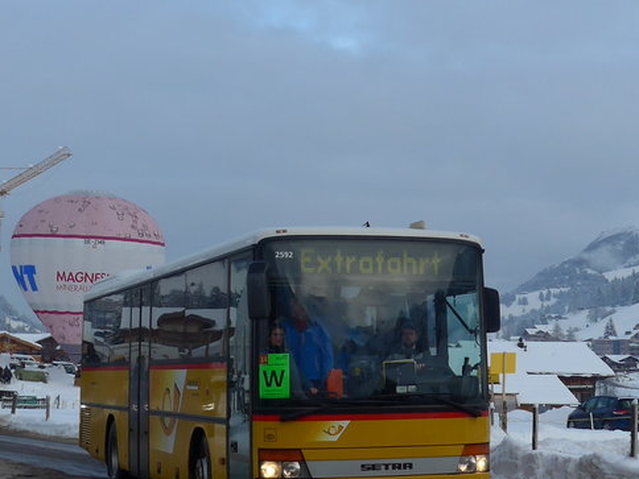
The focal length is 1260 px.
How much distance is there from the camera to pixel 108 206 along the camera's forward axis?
77151mm

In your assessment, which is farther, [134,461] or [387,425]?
[134,461]

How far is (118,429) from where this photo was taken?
21.0 m

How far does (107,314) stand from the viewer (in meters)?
21.8

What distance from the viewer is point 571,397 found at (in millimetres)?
74518

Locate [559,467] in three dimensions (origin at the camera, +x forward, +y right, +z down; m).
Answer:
(21.59, 4.06, 3.85)

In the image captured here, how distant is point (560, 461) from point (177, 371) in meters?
7.91

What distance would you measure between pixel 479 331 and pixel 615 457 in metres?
7.75

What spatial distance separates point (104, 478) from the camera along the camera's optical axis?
22749mm

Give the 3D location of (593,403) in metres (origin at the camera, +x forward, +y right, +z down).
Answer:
(45.56, 9.82, 5.84)

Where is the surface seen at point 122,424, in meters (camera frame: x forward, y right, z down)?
(20.67, -3.21, 2.99)

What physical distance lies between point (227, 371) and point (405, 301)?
2269mm

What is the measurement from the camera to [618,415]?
4376 centimetres

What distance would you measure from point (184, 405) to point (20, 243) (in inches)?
2468

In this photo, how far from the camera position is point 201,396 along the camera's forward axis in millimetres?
15677

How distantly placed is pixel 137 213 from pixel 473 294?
6606 centimetres

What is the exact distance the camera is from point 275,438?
524 inches

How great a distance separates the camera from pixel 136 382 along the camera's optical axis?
767 inches

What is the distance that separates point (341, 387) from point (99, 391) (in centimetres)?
1022
